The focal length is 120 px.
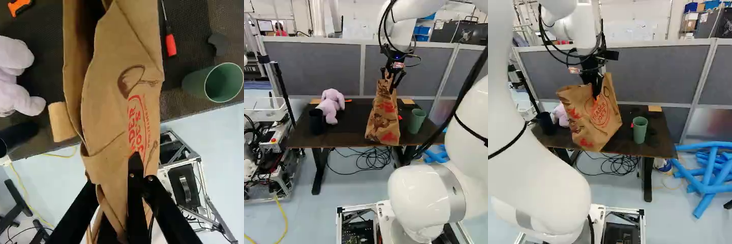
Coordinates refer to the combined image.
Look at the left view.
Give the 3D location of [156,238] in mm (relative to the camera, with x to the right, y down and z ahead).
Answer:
(122, 407, 402)

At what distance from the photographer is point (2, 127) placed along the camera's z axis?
54.2 centimetres

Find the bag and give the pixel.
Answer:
(121, 66)

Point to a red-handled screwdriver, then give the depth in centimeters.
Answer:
(170, 45), 39.8 centimeters

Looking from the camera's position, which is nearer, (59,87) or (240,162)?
(59,87)

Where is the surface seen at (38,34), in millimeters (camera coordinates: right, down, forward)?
(-300, -312, 443)

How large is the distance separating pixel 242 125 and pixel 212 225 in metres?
0.956

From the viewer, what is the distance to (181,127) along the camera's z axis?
1.128 metres

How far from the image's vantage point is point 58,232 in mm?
78

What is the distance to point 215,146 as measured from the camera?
1.147 meters

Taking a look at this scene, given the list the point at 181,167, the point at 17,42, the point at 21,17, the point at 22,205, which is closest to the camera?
the point at 17,42

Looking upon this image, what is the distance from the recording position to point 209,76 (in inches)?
15.10

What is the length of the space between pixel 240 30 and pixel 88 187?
61.9cm

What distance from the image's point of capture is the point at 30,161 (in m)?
1.345

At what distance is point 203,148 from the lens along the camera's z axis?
3.810 ft

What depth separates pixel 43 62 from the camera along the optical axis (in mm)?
465

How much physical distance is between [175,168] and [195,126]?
0.645 m

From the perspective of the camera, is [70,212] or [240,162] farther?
[240,162]

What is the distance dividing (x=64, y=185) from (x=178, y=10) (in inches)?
67.12
